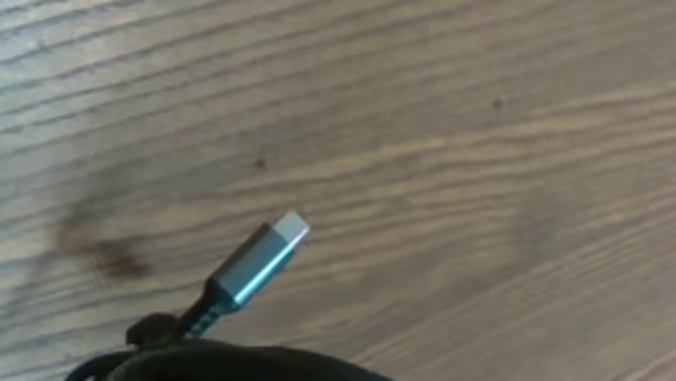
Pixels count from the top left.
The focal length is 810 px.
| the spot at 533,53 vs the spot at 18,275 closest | spot at 18,275 |
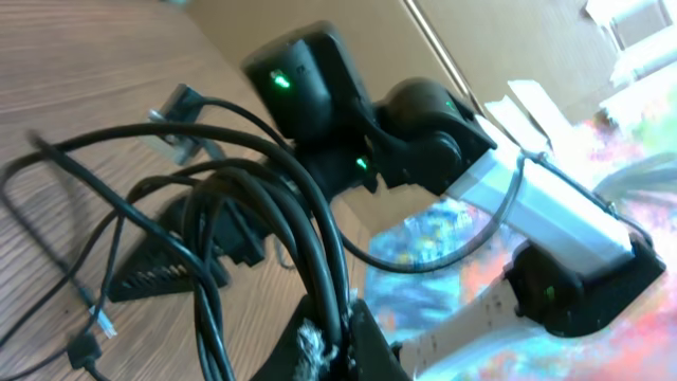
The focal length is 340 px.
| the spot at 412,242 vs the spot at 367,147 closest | spot at 367,147 |
